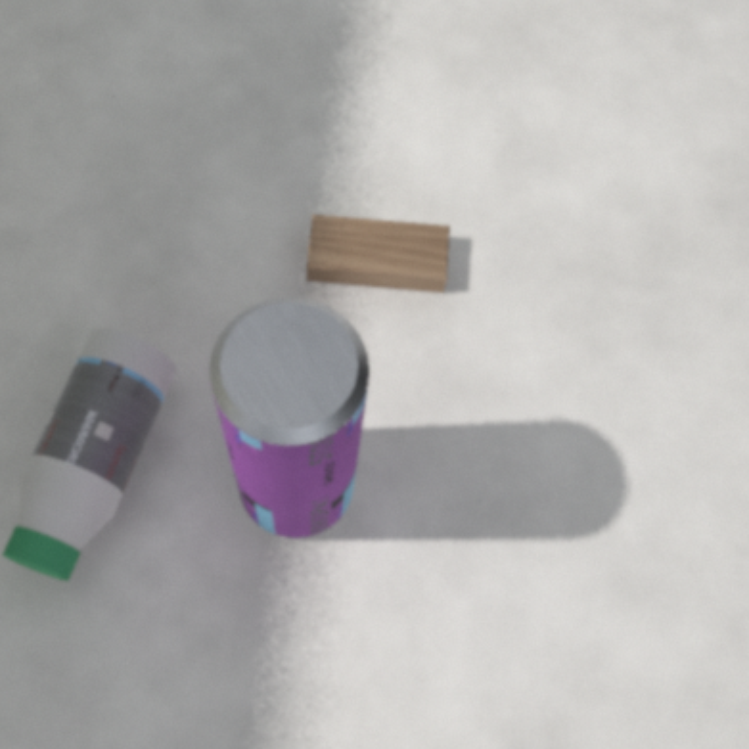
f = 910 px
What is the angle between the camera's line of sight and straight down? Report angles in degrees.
24 deg
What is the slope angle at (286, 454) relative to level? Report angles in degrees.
90 deg
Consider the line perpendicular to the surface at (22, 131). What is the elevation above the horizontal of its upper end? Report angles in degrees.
90 deg
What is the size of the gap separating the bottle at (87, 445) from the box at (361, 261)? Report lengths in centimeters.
8.3 centimeters
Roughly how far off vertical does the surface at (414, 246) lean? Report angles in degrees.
90 deg
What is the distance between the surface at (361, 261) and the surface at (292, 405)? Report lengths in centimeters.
17.4 centimeters
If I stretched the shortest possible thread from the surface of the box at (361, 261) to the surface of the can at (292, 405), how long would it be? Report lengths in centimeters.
8.0 centimeters
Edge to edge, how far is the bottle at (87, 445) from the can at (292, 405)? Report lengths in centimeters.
4.2 centimeters
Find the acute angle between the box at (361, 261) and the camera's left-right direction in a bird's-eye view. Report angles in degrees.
4 deg
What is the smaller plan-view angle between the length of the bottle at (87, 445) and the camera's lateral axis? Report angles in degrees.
72 deg
